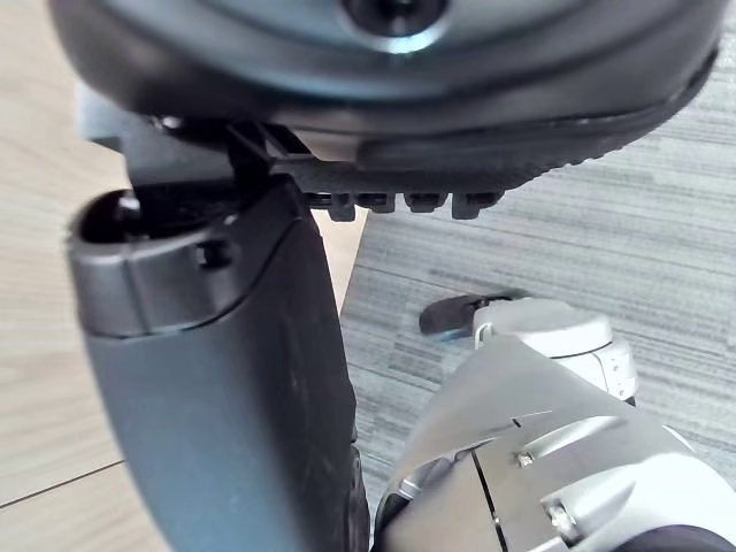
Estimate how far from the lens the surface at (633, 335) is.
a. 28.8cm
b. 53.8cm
b

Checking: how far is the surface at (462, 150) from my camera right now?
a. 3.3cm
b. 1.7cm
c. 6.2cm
c

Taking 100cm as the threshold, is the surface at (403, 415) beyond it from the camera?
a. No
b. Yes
a

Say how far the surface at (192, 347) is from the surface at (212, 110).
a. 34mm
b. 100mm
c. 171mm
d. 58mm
a

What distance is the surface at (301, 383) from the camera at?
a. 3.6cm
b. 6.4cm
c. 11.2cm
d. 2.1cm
b

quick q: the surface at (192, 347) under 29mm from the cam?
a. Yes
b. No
b

